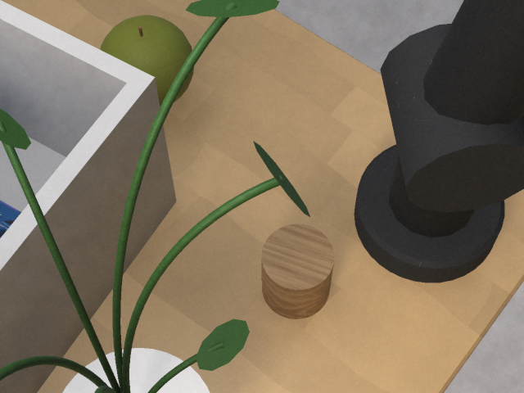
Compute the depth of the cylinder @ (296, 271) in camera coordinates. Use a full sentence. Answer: The cylinder @ (296, 271) appears at a camera distance of 0.672 m.
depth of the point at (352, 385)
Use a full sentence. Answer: The distance between the lens and the point at (352, 385) is 0.690 m.
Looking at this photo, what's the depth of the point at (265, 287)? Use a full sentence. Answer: The point at (265, 287) has a depth from the camera of 0.698 m.
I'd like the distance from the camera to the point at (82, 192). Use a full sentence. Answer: From the lens, the point at (82, 192) is about 0.599 m away.
